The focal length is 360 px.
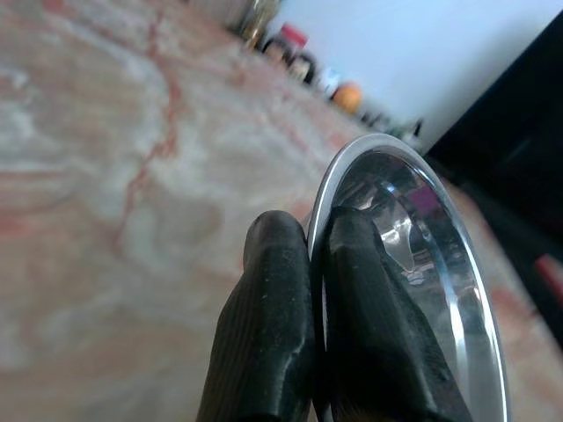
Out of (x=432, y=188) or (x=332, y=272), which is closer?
(x=332, y=272)

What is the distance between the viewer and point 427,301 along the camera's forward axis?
18.5 cm

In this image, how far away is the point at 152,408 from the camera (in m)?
0.169

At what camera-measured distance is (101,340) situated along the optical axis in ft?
0.587

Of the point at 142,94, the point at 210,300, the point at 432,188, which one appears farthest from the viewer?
the point at 142,94

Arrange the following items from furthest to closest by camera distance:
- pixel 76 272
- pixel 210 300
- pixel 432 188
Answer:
pixel 210 300, pixel 76 272, pixel 432 188

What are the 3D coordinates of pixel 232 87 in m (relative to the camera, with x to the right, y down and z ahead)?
(-0.076, -0.183, 0.527)

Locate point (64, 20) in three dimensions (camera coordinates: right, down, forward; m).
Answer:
(-0.248, -0.215, 0.400)

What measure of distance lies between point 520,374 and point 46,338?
17.26 inches

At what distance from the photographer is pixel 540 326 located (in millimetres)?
512

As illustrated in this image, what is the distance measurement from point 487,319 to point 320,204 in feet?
0.461

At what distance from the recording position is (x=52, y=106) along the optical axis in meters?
0.285

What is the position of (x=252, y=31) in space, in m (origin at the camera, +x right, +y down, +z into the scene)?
(-0.112, -0.634, 1.249)

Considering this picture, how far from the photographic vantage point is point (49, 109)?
0.280m

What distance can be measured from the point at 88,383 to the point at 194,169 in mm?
200

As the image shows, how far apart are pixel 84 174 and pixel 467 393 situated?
269mm

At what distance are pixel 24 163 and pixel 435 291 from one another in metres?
0.264

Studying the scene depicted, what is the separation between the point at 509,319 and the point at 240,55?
2.013ft

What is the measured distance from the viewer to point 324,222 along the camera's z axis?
0.303 ft

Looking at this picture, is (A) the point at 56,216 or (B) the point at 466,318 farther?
(A) the point at 56,216

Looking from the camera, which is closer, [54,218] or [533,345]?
[54,218]

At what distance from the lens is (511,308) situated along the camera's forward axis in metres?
0.501

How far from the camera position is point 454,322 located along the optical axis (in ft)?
0.606
